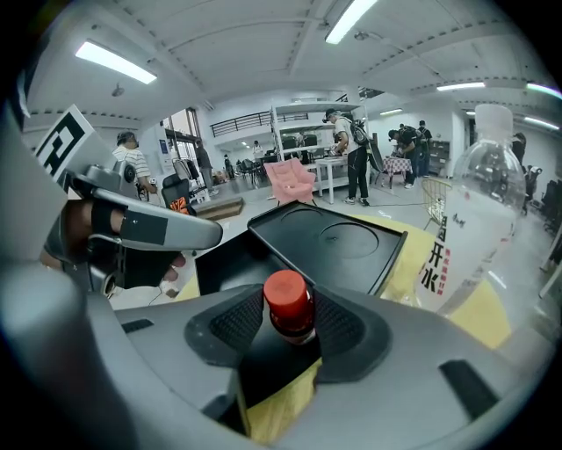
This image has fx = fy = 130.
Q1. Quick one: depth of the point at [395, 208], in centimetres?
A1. roughly 170.1 centimetres

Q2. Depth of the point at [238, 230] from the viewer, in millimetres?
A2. roughly 2013 millimetres

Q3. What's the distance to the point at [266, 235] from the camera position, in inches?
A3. roughly 9.2 inches

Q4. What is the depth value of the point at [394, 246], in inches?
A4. roughly 5.6 inches

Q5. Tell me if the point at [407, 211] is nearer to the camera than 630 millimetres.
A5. no

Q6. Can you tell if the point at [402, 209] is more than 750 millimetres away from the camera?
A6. yes

